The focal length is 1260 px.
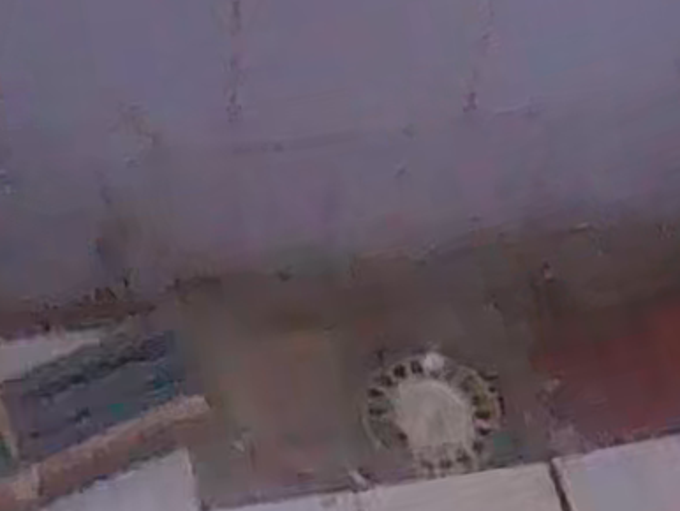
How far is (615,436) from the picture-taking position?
953 millimetres

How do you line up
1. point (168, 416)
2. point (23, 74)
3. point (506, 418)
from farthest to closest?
point (506, 418)
point (168, 416)
point (23, 74)

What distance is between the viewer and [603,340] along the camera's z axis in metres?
0.946

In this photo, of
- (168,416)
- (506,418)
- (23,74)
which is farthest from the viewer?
(506,418)

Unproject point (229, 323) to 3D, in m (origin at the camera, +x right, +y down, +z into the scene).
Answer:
(-0.073, 0.045, 0.838)

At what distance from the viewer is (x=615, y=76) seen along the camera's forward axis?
855mm

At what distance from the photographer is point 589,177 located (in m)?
0.893

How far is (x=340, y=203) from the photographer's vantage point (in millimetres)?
859

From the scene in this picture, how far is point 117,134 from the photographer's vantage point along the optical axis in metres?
0.786

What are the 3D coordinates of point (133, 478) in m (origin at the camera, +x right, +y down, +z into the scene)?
(-0.133, 0.143, 0.813)

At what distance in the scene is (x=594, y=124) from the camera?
0.872 m

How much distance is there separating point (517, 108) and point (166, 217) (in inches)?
9.80

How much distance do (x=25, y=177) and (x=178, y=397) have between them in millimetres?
177

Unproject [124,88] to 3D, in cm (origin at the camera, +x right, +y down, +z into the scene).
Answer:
(-13.5, -10.4, 78.2)

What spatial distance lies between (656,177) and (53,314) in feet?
1.392

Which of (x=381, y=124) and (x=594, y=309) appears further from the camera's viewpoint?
(x=594, y=309)

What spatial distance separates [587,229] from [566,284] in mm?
43

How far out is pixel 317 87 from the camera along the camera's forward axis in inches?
32.69

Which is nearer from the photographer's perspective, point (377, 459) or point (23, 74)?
point (23, 74)

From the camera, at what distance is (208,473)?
2.715 ft

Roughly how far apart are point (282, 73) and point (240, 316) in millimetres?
164

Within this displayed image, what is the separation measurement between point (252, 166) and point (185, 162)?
47mm

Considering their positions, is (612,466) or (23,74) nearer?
(23,74)
